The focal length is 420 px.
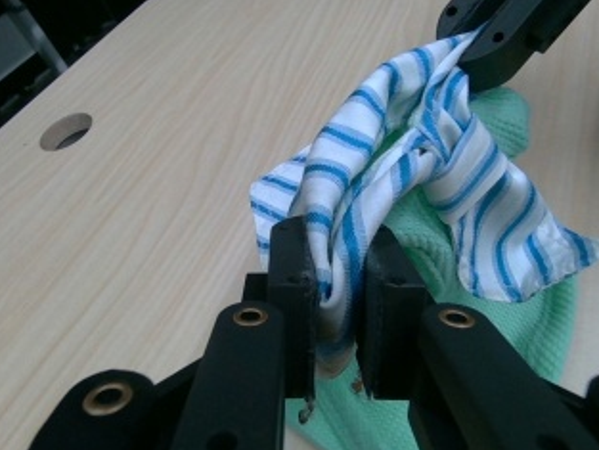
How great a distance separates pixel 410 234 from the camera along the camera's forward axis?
107 mm

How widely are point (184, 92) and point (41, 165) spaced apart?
0.437 feet

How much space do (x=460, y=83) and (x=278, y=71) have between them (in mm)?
261

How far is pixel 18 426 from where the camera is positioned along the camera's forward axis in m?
0.203

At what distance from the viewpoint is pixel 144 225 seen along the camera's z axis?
10.66 inches

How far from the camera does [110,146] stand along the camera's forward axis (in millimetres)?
333

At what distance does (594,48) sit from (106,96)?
1.302 feet

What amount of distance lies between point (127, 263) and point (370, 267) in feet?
0.692

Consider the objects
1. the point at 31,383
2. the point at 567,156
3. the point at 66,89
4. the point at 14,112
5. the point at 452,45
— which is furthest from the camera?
the point at 14,112

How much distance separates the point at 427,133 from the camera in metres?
0.101

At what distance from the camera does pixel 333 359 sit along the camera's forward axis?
0.091 metres

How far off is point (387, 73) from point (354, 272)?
54 millimetres

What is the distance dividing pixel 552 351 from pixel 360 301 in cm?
13.4

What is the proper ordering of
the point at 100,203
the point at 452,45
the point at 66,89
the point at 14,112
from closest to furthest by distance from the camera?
the point at 452,45 < the point at 100,203 < the point at 66,89 < the point at 14,112

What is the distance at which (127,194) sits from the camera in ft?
0.960

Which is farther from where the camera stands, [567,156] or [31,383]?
[567,156]

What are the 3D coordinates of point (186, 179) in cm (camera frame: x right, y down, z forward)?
(-7.9, -3.2, 29.0)

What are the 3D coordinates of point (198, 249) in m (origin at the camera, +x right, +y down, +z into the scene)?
(-0.061, 0.015, 0.249)

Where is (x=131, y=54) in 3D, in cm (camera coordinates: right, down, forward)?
(-17.5, -17.6, 42.6)

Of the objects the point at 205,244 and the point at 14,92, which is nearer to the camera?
the point at 205,244

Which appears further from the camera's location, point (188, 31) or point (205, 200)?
point (188, 31)

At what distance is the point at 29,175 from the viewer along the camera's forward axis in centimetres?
33.3

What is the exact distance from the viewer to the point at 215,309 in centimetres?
22.3
